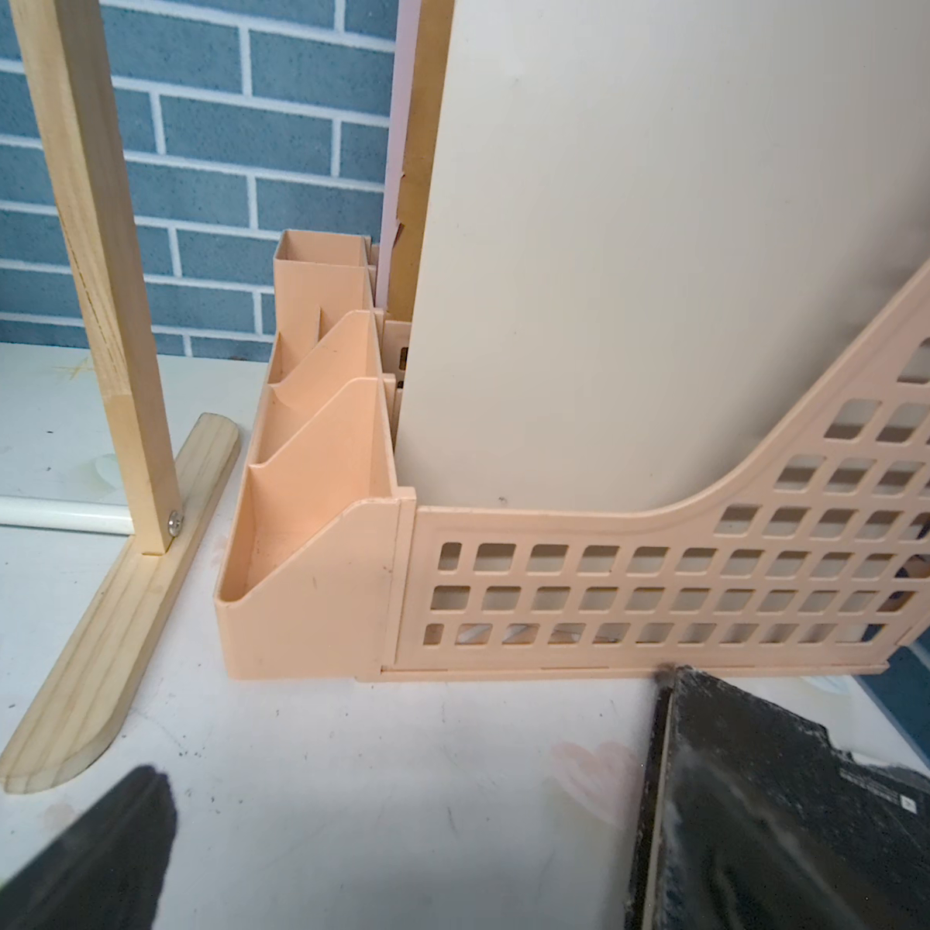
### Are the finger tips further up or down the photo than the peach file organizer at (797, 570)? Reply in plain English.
The finger tips are further down in the photo.

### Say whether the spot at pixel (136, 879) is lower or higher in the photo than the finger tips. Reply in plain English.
The spot at pixel (136, 879) is lower in the photo.

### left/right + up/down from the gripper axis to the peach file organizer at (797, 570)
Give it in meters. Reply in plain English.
The in-plane displacement from the gripper axis to the peach file organizer at (797, 570) amounts to 0.160 m right and 0.039 m down.

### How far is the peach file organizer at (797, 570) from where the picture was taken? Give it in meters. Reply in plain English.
The distance from the camera to the peach file organizer is 0.218 m.

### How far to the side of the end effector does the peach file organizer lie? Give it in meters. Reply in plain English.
Seen from the wrist camera, the peach file organizer is offset from the fingertips by 0.160 m right.

